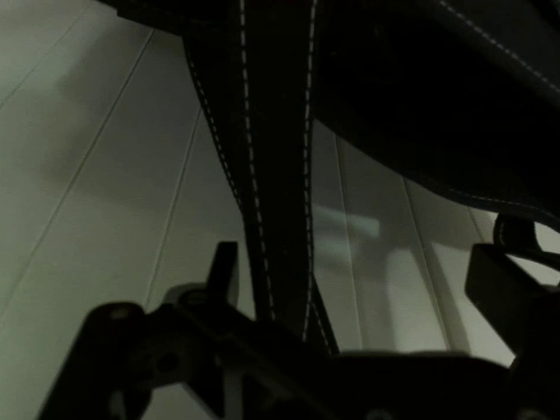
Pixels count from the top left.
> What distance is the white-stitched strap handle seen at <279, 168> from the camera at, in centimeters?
15.1 centimeters
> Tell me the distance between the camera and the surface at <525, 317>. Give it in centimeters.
12.7 centimeters
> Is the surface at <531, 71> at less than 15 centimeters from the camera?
no
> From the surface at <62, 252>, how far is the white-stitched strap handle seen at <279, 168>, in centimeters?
21.3 centimeters
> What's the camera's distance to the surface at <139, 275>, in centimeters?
30.3 centimeters
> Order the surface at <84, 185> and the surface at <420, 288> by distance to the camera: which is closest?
the surface at <84, 185>
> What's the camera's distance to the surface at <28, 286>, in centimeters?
27.0 centimeters
